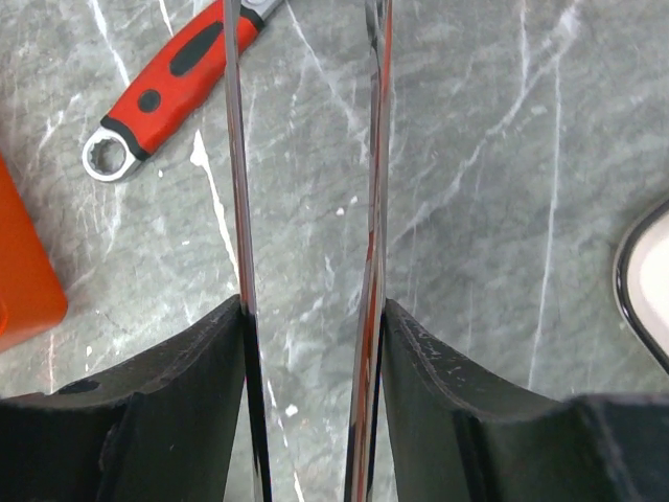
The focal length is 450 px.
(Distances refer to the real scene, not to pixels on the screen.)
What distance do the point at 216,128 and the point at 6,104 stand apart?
132 millimetres

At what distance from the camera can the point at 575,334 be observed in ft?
0.867

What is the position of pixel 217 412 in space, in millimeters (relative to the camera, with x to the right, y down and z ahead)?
(-27, 38, 106)

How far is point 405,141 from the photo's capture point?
26.8cm

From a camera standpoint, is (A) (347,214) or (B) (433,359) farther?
(A) (347,214)

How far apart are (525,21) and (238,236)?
21.3 cm

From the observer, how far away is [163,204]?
0.889 feet

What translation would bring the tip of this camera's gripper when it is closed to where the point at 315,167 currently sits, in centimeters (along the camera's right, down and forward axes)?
(-0.5, -6.8, 12.0)

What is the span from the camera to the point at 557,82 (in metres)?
0.267

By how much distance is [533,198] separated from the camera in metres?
0.266

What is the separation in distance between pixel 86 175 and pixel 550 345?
29.6cm

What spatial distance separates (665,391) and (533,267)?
0.106 metres

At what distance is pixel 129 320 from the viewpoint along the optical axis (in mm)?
271

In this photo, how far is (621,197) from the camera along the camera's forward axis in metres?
0.265

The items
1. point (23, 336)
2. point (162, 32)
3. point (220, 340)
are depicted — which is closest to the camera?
point (220, 340)

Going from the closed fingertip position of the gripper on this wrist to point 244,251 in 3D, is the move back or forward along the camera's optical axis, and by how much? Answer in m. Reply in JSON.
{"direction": "forward", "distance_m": 0.119}

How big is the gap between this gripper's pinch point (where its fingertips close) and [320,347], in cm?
12.5

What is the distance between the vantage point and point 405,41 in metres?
0.269

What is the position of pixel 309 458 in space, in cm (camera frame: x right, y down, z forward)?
(-1.5, 12.4, 26.7)

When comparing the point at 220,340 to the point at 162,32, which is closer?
the point at 220,340

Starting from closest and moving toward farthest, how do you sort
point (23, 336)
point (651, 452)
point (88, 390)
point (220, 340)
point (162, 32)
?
1. point (651, 452)
2. point (88, 390)
3. point (220, 340)
4. point (23, 336)
5. point (162, 32)

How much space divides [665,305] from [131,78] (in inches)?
13.52

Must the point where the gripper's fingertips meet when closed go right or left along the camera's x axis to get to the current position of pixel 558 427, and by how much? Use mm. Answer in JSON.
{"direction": "right", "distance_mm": 25}

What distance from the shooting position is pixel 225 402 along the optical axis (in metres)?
0.113

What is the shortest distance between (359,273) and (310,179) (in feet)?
0.206

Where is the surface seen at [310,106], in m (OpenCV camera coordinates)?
(-0.014, -0.086, 0.270)
